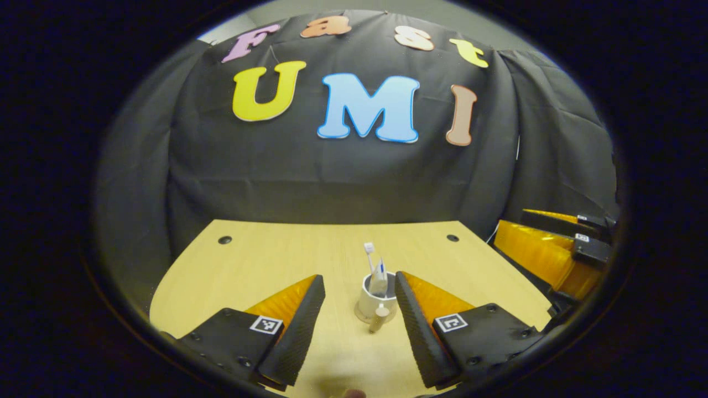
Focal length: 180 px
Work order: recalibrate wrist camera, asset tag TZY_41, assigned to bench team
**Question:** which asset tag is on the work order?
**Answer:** TZY_41

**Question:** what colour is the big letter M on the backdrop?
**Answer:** The M is light blue.

**Question:** Depth ordering question: pixel x=315, y=118 in front of pixel x=283, y=317 relative to the camera? Reply YES or NO.
**Answer:** NO

**Question:** Next: the black cloth wall at pixel x=332, y=177 or the point at pixel x=379, y=278, which is closer to the camera? Answer in a sentence.
**Answer:** Between the black cloth wall at pixel x=332, y=177 and the point at pixel x=379, y=278, the one that comes first in depth is the point at pixel x=379, y=278.

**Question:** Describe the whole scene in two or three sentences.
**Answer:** A gripper with black and orange jaws is over a light wood desk, with a cup of slim items between the jaws. Behind the desk hangs a dark cloth with colourful letters on it. More orange and black hardware, much like the jaws, sits off to the right.

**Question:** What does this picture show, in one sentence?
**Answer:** A fisheye view of a gripper's two jaws over a light wooden desk, with a cup holding toothbrush-like items between them.

